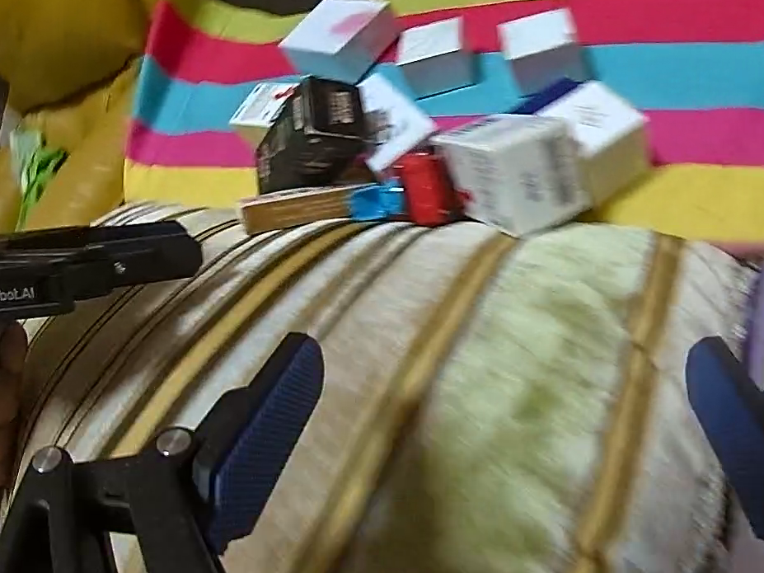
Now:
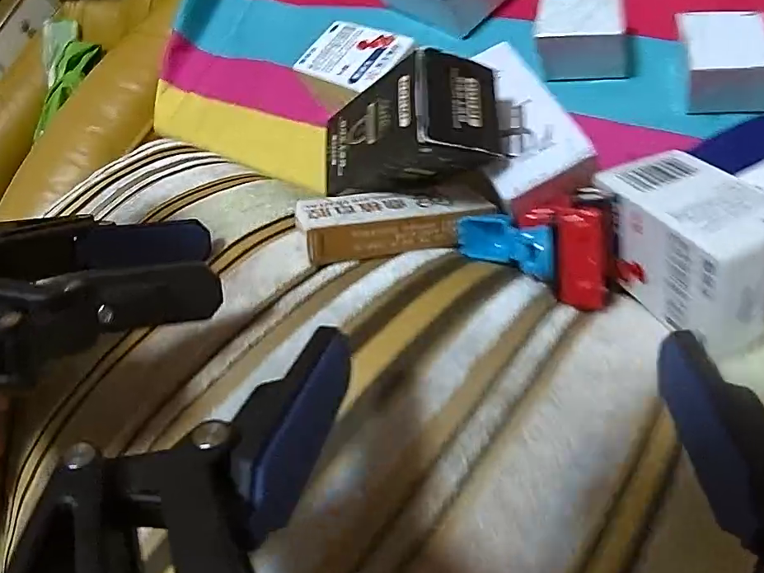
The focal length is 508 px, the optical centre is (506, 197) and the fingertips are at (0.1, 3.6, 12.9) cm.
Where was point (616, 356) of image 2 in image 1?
[445, 240]
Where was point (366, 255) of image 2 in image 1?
[285, 226]
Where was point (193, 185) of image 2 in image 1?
[162, 216]
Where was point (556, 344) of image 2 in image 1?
[407, 243]
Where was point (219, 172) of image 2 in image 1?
[180, 209]
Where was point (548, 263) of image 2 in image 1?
[403, 201]
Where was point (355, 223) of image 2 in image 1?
[274, 201]
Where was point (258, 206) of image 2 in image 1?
[212, 218]
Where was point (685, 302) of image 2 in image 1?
[492, 198]
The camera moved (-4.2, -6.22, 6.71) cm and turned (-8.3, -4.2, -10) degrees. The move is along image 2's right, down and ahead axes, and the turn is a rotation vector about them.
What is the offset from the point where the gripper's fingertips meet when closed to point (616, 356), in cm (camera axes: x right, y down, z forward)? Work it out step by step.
Match in image 1: (445, 240)
Lens distortion: small
Without the rotation = (445, 240) rotated by (8.3, 4.2, 10) degrees = (482, 159)
Disparity in y = 159 - 356 = -197 px
Pixels from centre = 159 - 197 = -38 px
Depth = (focal length * move down - pixels from centre * move ahead) / disparity = (508 * (-6.22) - (-38) * 6.71) / (-197) = (-3159.76 - (-254.98)) / (-197) = -2904.78 / (-197) = 14.7 cm
Right of the camera: about 3.3 cm
Down from the camera: about 4.8 cm
From the fingertips = (right, down, depth) - fingertips = (3.3, 4.8, 14.7) - (0.1, 3.6, 12.9) = (3.2, 1.2, 1.8) cm
Between the fingers? maybe
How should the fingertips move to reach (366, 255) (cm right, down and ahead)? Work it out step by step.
Match in image 1: (285, 226)
Lens distortion: large, but it has little effect on this depth
Without the rotation = (285, 226) rotated by (8.3, 4.2, 10) degrees = (331, 118)
Disparity in y = 118 - 255 = -137 px
Pixels from centre = 118 - 197 = -79 px
Depth = (focal length * move down - pixels from centre * move ahead) / disparity = (508 * (-6.22) - (-79) * 6.71) / (-137) = (-3159.76 - (-530.09)) / (-137) = -2629.67 / (-137) = 19.2 cm
Right of the camera: about -5.5 cm
Down from the camera: about 2.3 cm
From the fingertips = (right, down, depth) - fingertips = (-5.5, 2.3, 19.2) - (0.1, 3.6, 12.9) = (-5.6, -1.3, 6.3) cm
Between the fingers? no
